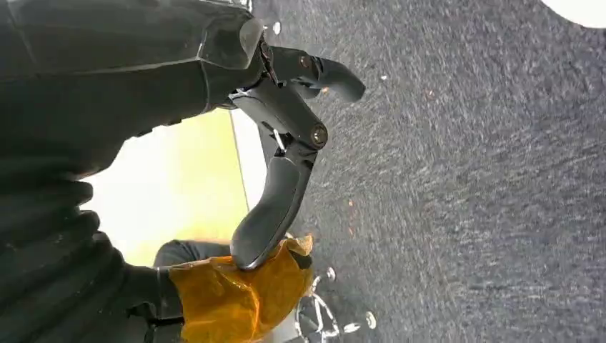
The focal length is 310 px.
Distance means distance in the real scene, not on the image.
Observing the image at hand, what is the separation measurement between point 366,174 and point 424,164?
14.0 centimetres

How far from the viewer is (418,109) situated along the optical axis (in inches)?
18.95

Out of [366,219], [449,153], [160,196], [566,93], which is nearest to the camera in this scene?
[566,93]

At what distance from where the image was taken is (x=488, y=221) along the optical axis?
406 millimetres

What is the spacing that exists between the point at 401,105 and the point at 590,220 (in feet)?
0.950

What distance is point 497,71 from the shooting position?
1.232 feet

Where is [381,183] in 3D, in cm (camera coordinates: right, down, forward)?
(13.6, 1.9, 56.6)

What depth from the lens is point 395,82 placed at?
515mm

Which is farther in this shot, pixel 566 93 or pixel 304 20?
pixel 304 20

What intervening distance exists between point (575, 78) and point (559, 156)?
0.083 meters

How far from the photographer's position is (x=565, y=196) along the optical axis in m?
0.333

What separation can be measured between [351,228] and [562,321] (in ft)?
1.218

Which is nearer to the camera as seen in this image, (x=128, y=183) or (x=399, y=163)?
(x=399, y=163)

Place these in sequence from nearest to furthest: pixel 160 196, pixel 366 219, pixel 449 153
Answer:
1. pixel 449 153
2. pixel 366 219
3. pixel 160 196

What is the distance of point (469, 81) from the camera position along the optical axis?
40.7cm

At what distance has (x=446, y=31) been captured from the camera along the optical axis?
1.389 ft

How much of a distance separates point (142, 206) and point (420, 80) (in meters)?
0.766

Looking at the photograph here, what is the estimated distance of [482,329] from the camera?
428 mm

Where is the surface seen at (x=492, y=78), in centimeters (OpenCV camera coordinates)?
(23.1, -11.9, 38.2)

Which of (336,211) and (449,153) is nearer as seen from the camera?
(449,153)

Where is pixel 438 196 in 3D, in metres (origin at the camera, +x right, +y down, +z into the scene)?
(0.199, 0.035, 0.467)

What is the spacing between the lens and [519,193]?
370 mm

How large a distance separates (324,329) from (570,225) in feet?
1.799
